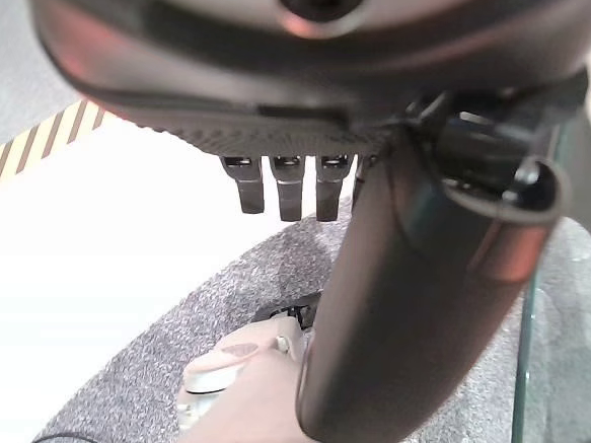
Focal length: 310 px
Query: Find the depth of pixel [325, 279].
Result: It's 0.596 meters away.
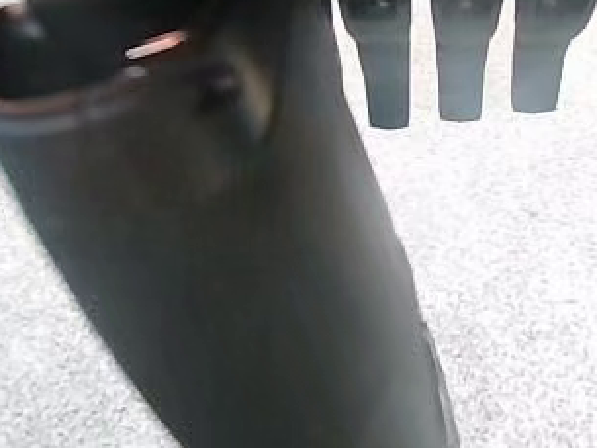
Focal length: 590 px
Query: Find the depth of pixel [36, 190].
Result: It's 0.062 meters away.
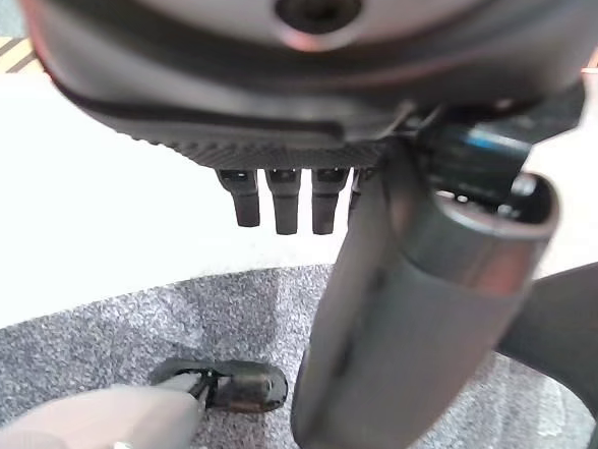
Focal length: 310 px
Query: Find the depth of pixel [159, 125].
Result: It's 0.062 meters away.
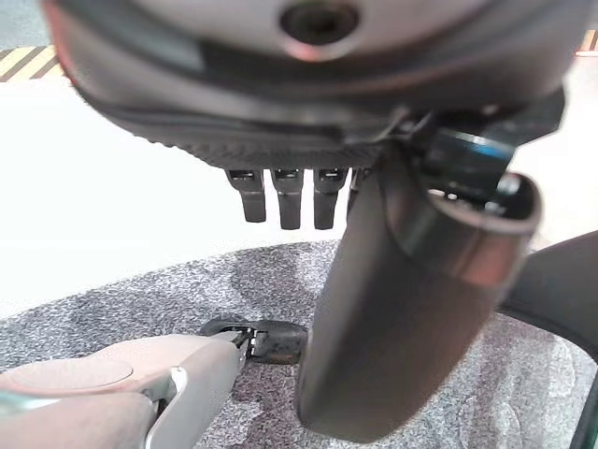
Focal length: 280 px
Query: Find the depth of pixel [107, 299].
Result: It's 0.450 meters away.
